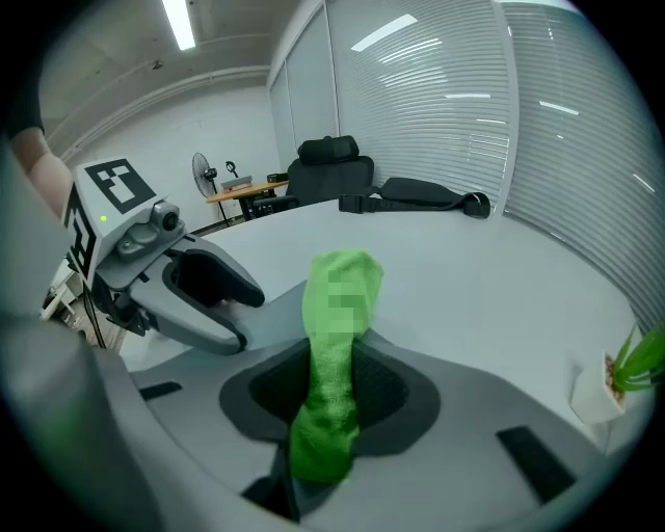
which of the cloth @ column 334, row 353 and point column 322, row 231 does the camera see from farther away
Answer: Point column 322, row 231.
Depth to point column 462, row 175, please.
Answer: 0.472 m.
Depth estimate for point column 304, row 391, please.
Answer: 0.086 m.
